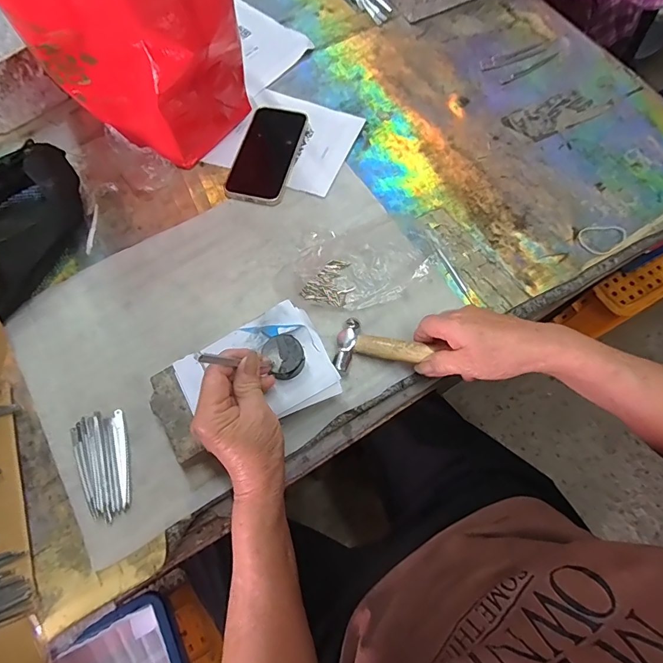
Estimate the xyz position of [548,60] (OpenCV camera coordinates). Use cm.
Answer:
(30.1, -37.6, 59.9)

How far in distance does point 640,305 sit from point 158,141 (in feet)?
2.758

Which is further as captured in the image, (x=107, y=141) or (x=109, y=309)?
(x=107, y=141)

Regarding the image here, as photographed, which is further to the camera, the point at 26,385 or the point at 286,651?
the point at 26,385

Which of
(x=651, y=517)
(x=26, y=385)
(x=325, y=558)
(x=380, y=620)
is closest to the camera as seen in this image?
(x=380, y=620)

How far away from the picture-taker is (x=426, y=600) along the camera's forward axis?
336 mm

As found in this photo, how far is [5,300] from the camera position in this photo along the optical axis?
0.455 meters

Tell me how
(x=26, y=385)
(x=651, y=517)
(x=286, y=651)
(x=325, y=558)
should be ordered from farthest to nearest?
(x=651, y=517) → (x=325, y=558) → (x=26, y=385) → (x=286, y=651)

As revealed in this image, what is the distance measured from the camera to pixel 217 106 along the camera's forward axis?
516 millimetres

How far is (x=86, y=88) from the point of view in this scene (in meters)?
0.461

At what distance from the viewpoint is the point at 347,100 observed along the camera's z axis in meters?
0.573

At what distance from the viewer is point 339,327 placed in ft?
1.480

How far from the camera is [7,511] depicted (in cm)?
37.6

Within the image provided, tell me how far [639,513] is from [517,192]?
74.6 cm

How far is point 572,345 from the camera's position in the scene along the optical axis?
0.329 m

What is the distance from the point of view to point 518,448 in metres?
0.927

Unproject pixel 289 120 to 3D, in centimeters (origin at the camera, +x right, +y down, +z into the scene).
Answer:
(-5.6, -27.6, 55.0)

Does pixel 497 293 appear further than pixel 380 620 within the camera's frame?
Yes

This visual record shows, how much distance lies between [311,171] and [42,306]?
35.1 cm

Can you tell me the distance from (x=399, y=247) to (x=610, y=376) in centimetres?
24.8

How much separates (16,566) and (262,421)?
0.885 ft

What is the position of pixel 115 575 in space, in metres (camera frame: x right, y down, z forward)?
(-0.193, 0.217, 0.361)

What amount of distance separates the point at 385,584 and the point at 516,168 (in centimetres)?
50.2
